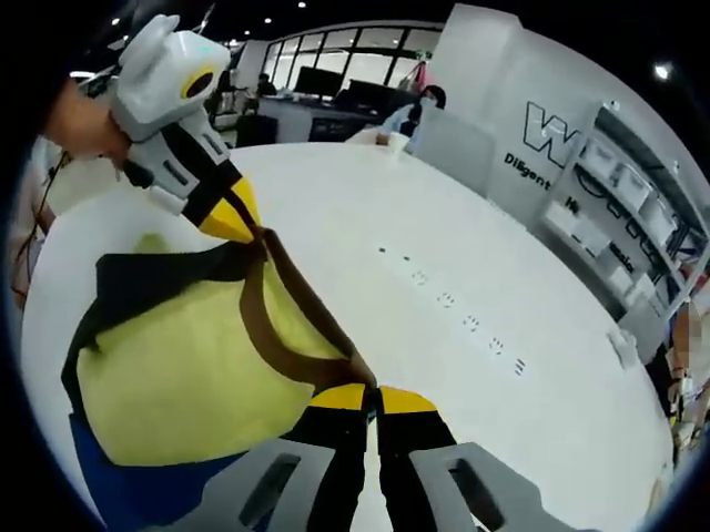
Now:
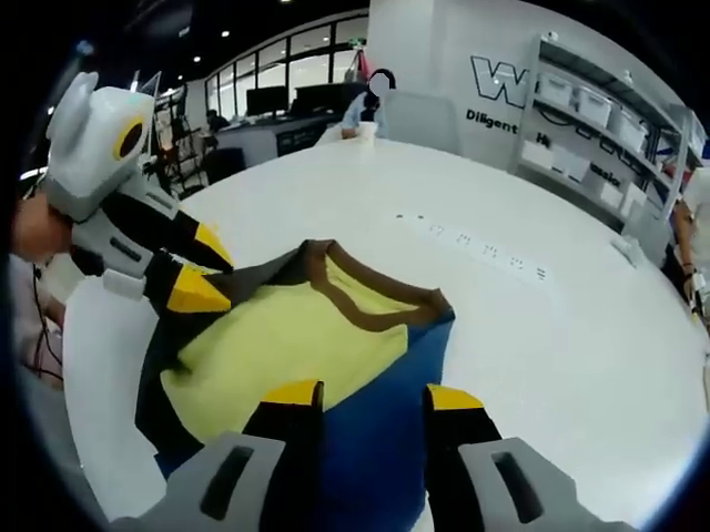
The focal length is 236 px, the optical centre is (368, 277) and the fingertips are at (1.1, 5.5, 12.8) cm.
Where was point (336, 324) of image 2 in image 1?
[245, 349]
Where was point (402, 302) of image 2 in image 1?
[330, 342]
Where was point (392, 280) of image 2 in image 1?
[327, 313]
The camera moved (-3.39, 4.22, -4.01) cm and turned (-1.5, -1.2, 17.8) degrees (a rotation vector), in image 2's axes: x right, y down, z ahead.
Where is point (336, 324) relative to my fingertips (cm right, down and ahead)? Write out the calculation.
In image 1: (245, 349)
Lens distortion: too large to triangulate
Depth: about 19.3 cm
Right of the camera = (x - centre x) * depth / focal length = (336 - 368) * 19.3 / 236 = -2.6 cm
Down from the camera = (y - centre y) * depth / focal length = (324 - 277) * 19.3 / 236 = 3.8 cm
From the fingertips = (right, down, depth) - fingertips = (-2.6, 3.8, 19.3) - (1.1, 5.5, 12.8) = (-3.7, -1.7, 6.5) cm
Between the fingers? no
